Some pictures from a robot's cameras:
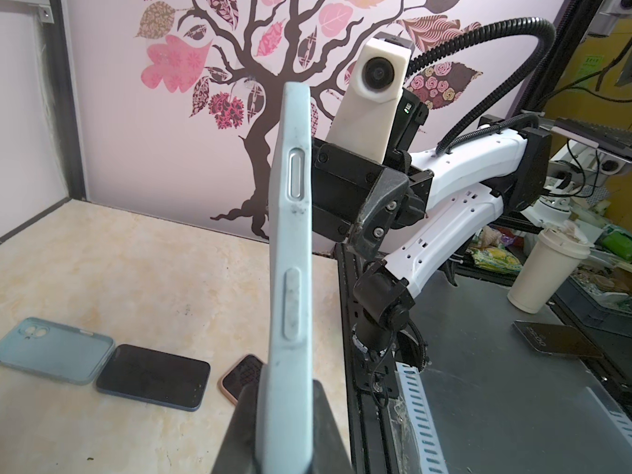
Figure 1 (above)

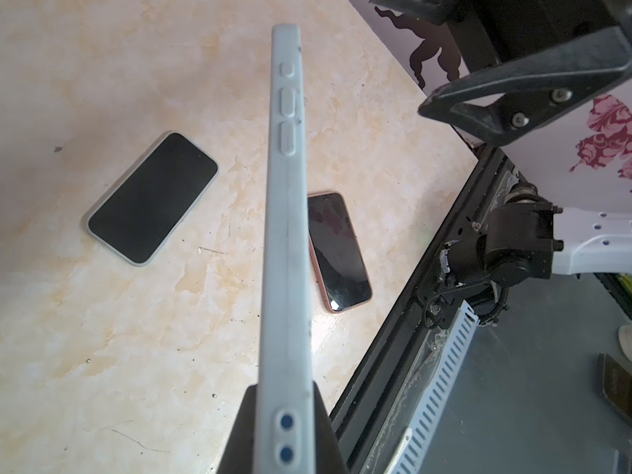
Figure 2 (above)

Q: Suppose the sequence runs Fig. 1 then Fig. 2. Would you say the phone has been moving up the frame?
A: Yes
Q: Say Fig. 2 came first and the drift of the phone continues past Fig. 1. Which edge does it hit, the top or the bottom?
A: The bottom
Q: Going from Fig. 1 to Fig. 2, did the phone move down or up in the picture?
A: Up
